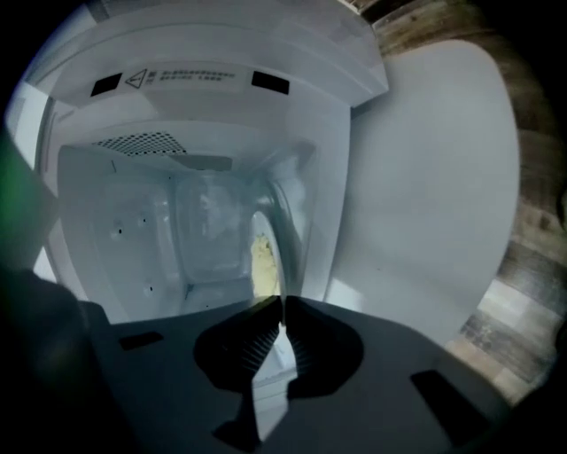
1. Which is at a greater distance from the camera, the surface at (375, 191) or the surface at (399, 168)?
The surface at (375, 191).
2. Tell me if the surface at (386, 295) is beyond 8 inches from the camera.
No.
3. Along the viewing direction, how far away is the surface at (368, 192) (inches)?
4.2 inches.
4. From this vantage point, how far off is the surface at (231, 253) (inches)?
11.8 inches.
